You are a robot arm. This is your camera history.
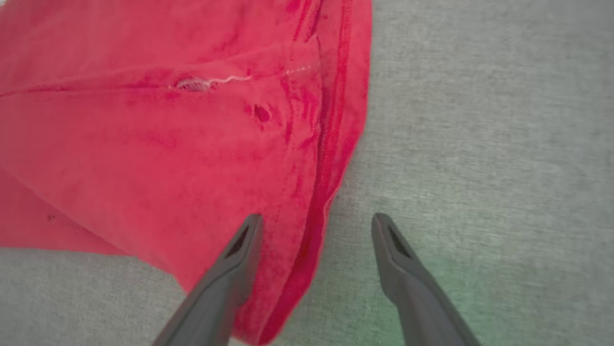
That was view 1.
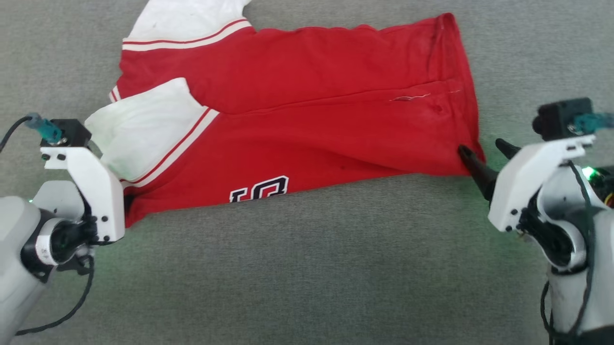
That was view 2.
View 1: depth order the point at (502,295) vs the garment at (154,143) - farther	the garment at (154,143)
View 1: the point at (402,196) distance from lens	12.5 centimetres
